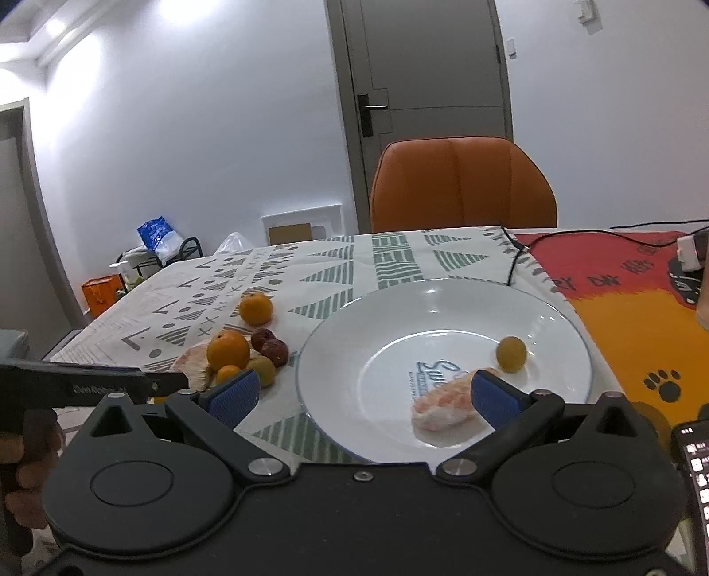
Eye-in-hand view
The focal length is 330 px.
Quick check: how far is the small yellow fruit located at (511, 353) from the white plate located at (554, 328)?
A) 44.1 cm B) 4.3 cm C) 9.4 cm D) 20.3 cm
B
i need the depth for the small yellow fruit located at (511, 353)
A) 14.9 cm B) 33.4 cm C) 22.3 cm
C
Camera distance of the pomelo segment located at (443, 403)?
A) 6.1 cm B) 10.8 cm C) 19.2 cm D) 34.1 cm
C
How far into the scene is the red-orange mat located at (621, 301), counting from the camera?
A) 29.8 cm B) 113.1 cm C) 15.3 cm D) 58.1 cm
A
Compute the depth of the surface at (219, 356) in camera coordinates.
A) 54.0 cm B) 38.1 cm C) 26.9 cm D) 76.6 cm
C
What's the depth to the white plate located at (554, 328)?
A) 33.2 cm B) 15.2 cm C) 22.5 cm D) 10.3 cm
C
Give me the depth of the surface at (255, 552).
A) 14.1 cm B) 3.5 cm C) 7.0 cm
B
